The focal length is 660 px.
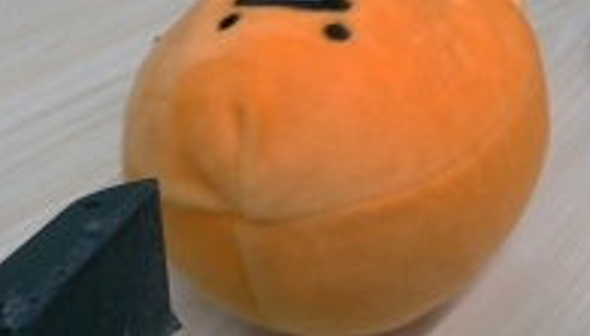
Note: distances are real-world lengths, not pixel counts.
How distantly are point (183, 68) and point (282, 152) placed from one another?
3.3cm

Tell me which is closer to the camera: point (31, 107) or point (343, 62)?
point (343, 62)

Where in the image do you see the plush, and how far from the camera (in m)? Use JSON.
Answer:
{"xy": [337, 131], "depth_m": 0.143}

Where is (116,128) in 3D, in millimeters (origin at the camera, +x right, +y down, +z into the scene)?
(-77, -17, 301)

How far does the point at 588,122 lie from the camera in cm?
28.4

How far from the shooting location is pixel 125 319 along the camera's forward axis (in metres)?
0.086

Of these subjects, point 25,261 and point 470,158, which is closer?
point 25,261

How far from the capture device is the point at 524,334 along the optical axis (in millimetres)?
207

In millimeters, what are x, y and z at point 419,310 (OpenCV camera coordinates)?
(33, 37, 170)

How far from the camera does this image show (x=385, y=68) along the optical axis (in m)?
0.148

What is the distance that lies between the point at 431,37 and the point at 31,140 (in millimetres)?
203

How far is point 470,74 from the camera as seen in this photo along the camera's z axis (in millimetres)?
158

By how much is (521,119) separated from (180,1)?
0.264 metres

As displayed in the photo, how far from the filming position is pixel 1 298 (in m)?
0.071

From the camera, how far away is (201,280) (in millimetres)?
165

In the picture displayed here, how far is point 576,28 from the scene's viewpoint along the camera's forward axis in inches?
13.49

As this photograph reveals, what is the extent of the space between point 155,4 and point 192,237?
0.257 metres

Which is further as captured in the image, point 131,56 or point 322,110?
point 131,56
